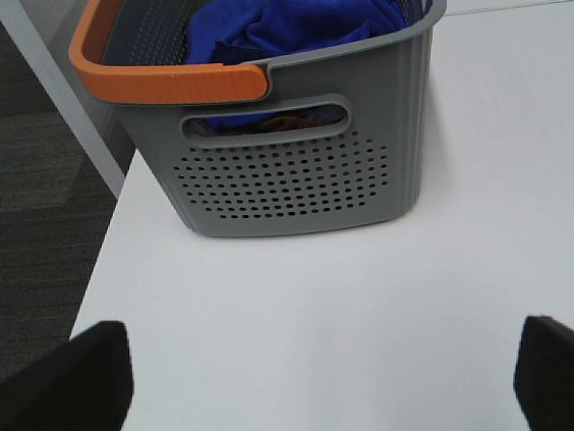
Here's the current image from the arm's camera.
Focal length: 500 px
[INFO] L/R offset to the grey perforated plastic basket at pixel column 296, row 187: left 2 centimetres
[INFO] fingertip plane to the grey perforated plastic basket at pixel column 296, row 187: 29 centimetres
